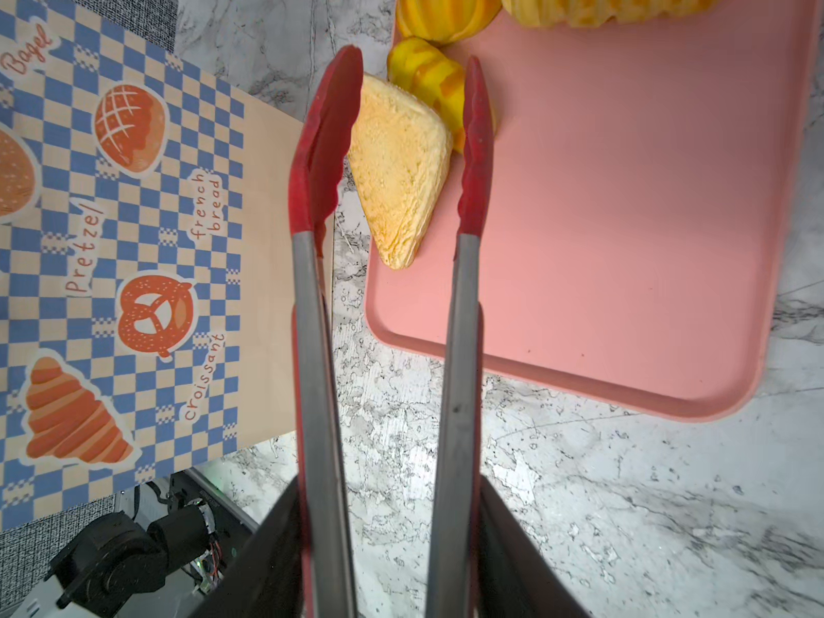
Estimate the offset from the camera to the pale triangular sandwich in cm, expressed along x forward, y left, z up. (26.0, -0.7, 11.3)
